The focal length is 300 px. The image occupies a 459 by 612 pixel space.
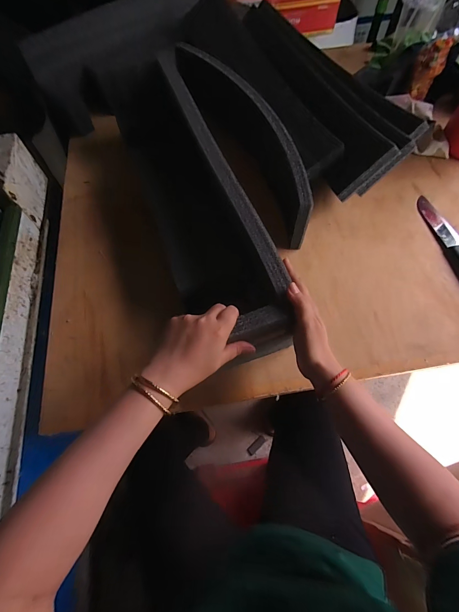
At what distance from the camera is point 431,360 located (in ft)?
1.632

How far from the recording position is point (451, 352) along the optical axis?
502 mm

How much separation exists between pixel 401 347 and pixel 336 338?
105 millimetres

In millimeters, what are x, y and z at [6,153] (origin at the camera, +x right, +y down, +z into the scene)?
(-446, -304, 609)

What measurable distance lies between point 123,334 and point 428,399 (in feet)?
4.182

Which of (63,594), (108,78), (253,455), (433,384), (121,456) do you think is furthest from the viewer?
(433,384)

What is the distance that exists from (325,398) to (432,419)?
1179 millimetres

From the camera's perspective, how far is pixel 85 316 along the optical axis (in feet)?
1.781

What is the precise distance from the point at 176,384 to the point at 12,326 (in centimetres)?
38.8

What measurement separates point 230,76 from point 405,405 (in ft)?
4.365

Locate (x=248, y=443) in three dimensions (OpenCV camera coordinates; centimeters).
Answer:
(6.9, 51.1, 113.1)

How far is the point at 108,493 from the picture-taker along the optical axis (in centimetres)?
30.2

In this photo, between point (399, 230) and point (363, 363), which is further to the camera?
point (399, 230)

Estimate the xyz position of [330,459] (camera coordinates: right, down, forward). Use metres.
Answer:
(0.195, 0.295, 0.587)

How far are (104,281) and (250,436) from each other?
32.90 inches

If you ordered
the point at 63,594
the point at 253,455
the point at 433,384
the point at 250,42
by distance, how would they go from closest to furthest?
the point at 63,594
the point at 250,42
the point at 253,455
the point at 433,384

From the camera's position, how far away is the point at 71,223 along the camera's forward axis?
64.7 cm

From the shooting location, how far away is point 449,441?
1.208m

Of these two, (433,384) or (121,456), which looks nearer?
(121,456)

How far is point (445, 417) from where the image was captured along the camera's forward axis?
1226 mm

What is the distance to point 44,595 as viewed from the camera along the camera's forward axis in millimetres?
244

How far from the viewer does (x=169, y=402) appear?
33.7 centimetres

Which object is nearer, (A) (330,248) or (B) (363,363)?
(B) (363,363)
